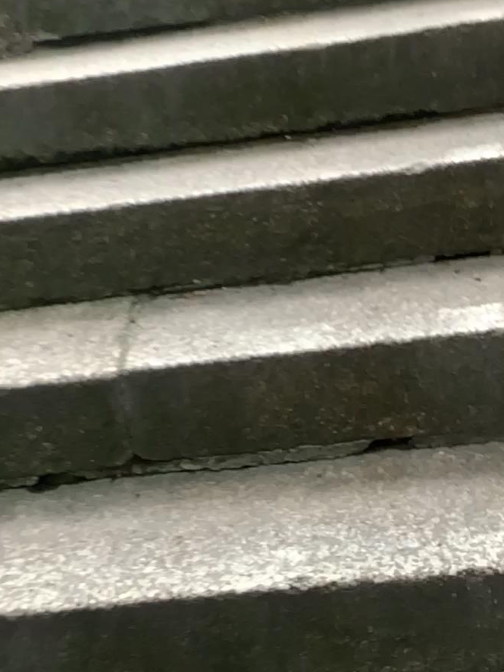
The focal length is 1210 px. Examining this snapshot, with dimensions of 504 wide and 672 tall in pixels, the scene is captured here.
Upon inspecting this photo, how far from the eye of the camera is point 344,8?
8.27 ft

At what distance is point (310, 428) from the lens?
185 centimetres

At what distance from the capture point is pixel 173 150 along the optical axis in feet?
7.57

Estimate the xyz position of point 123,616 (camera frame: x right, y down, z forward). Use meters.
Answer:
(-0.17, 0.37, 1.59)

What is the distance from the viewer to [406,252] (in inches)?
82.0

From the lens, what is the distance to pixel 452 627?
1.60 metres

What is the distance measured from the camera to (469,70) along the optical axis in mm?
2308

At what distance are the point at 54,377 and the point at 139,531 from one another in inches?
11.2

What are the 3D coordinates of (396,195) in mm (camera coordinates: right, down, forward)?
(242, -238, 2061)

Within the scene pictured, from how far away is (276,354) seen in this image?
1840 millimetres

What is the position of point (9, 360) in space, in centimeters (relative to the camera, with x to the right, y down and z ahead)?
(-40, 4, 197)

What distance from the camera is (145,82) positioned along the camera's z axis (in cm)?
232

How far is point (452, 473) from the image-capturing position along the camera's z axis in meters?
1.80
